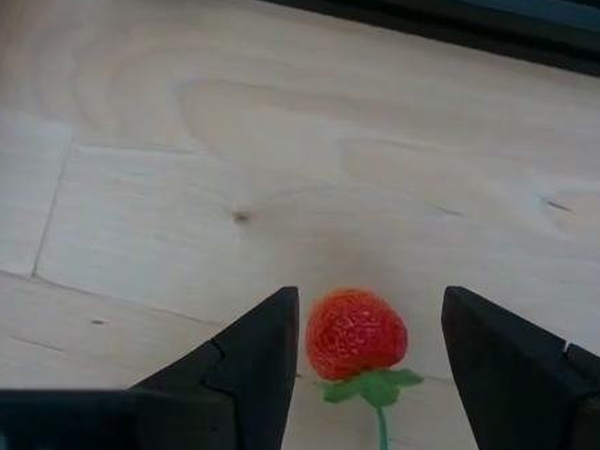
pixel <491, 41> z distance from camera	5.1 inches.
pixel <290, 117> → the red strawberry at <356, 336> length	2.6 inches.
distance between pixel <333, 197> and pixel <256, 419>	3.0 inches.
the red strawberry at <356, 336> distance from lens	4.3 inches.
